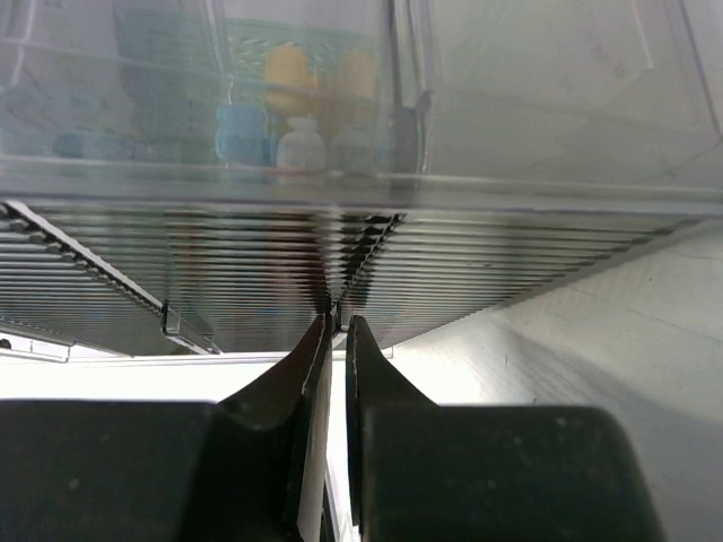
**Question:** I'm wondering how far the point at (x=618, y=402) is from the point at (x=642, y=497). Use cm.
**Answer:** around 7.5 cm

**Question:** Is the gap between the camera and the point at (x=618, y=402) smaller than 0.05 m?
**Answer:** no

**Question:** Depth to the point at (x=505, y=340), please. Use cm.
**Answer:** around 14.5 cm

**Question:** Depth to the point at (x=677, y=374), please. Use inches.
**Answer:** around 3.2 in

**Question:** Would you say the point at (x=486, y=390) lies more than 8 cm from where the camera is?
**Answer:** yes

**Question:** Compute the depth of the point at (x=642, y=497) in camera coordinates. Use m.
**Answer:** around 0.030 m

